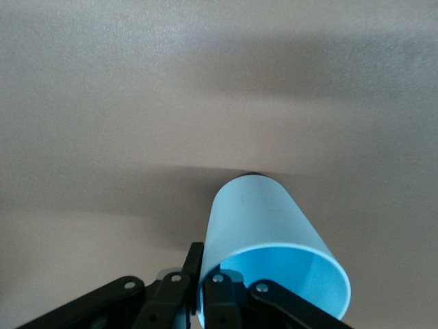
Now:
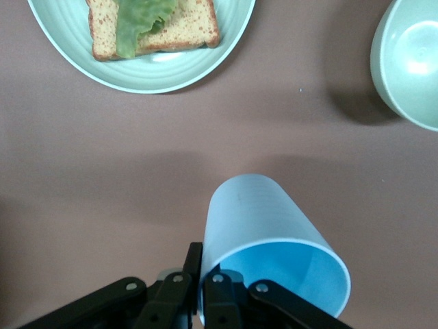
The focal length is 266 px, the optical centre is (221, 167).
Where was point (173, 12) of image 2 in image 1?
out of view
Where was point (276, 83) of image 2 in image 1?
out of view
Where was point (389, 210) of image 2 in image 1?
out of view
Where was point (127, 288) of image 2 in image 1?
on the gripper
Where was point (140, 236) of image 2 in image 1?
[137, 228]
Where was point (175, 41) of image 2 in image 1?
out of view
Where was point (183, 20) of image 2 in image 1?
out of view
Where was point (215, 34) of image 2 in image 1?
out of view
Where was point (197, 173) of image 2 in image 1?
[226, 139]
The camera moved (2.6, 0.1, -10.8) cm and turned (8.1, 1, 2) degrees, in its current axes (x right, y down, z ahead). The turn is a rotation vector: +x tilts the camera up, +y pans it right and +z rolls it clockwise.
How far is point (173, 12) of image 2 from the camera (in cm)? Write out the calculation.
In image 1: out of view, so can't triangulate
Estimated depth ≈ 22.3 cm
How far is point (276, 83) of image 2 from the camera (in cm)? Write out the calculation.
In image 1: out of view, so can't triangulate
Estimated depth ≈ 26.2 cm
